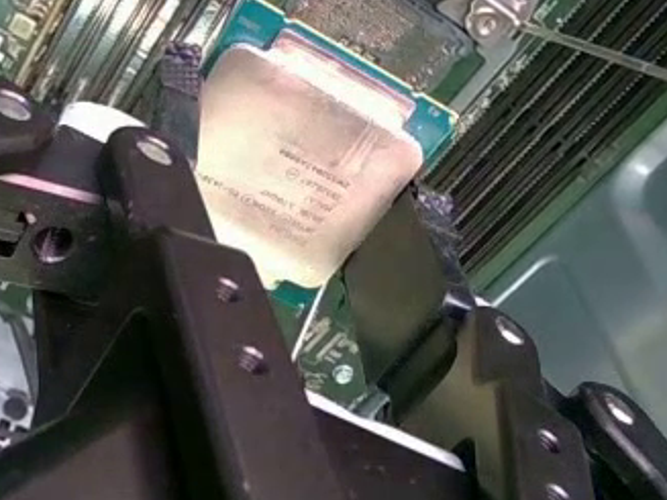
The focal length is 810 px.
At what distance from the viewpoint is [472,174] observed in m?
0.262

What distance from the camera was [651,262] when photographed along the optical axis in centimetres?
24.0

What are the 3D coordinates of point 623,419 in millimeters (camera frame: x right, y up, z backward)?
(40, -23, -119)

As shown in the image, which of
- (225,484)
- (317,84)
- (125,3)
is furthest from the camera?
(125,3)

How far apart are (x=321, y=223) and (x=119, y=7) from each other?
107 mm

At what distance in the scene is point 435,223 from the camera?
0.147 meters

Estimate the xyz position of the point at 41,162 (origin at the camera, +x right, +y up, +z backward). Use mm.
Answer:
(-38, 11, -102)

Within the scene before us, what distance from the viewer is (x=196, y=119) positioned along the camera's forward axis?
0.126 m

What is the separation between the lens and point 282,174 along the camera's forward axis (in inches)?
5.83

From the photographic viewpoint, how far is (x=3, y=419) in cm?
32.4

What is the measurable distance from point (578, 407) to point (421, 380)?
0.075ft

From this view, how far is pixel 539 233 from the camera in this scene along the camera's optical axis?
0.277 metres

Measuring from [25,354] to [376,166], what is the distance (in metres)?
0.171

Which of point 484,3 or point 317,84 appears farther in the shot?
point 484,3

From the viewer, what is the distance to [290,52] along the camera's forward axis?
0.138 meters

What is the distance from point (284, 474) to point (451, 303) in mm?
68

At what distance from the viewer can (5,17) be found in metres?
0.222

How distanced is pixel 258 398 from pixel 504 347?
5.7cm

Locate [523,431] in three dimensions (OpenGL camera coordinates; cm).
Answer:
(2.1, -2.1, -9.7)

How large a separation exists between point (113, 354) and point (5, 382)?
0.270m

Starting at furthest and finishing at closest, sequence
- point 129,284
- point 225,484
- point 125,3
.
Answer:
point 125,3 > point 129,284 > point 225,484

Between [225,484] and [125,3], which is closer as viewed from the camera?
[225,484]

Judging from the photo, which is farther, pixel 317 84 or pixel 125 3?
pixel 125 3
